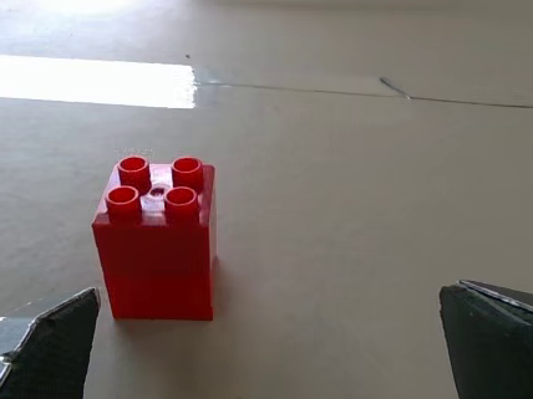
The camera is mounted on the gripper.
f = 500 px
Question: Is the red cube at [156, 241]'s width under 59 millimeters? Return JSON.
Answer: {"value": true}

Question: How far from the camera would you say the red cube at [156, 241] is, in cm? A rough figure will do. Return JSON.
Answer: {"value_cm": 14}

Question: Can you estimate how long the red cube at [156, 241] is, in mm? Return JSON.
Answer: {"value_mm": 47}

